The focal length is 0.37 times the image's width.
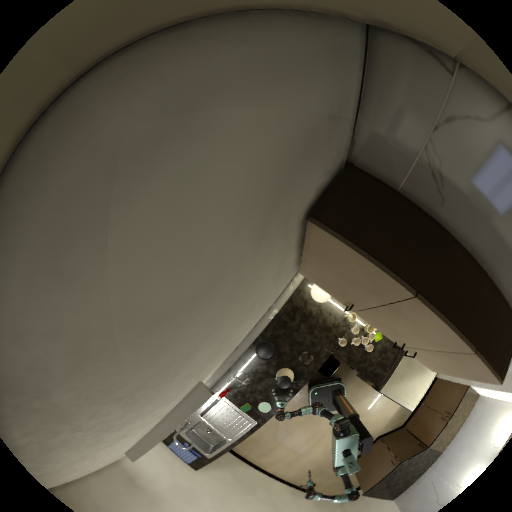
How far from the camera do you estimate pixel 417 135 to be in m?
0.305

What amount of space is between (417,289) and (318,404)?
4.415 ft

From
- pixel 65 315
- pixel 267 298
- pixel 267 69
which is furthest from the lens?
pixel 267 298

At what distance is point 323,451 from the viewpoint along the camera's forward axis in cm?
156.1

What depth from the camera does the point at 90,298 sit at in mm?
132

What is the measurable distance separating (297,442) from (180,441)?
5.288ft

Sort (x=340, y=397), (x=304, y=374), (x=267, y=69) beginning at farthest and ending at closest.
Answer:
(x=340, y=397), (x=304, y=374), (x=267, y=69)

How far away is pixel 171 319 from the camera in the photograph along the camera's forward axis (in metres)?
0.282

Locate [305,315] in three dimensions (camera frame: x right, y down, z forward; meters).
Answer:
(0.442, 0.532, 1.594)

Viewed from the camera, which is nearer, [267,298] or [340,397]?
[267,298]

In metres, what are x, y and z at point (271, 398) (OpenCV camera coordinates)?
(0.141, 1.292, 1.372)

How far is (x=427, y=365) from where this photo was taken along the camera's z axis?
0.675m

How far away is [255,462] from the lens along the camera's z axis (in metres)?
1.637

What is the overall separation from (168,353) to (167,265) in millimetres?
257

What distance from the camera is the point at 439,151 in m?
0.282

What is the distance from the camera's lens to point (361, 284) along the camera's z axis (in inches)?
23.79

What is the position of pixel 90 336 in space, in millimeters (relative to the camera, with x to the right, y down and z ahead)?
(-194, 94, 147)

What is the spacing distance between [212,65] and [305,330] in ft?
5.682

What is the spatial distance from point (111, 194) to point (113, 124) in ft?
0.173

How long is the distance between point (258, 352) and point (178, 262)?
1569mm

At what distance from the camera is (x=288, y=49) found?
4.79 inches

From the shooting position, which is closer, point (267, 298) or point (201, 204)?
point (201, 204)

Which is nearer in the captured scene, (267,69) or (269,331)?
(267,69)
